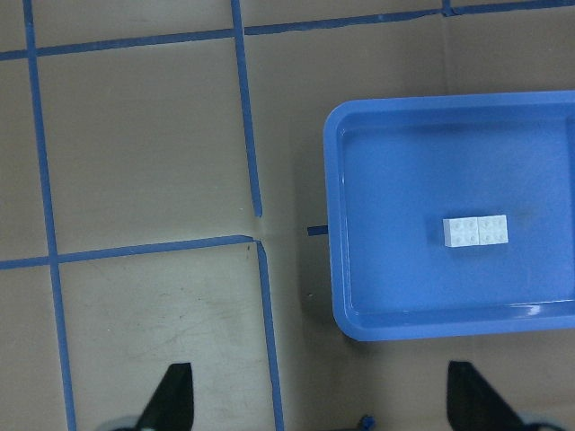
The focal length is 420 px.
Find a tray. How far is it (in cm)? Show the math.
Location: (414, 162)
Endpoints: (448, 96), (459, 335)
Size in pixels = √((459 - 448)² + (335 - 96)²) = 239 px
True size ≈ 26.6 cm
Depth = focal length × true size / size in pixels = 420 × 26.6 / 239 = 46.7 cm
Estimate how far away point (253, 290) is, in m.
0.49
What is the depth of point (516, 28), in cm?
49.1
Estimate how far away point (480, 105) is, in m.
0.46
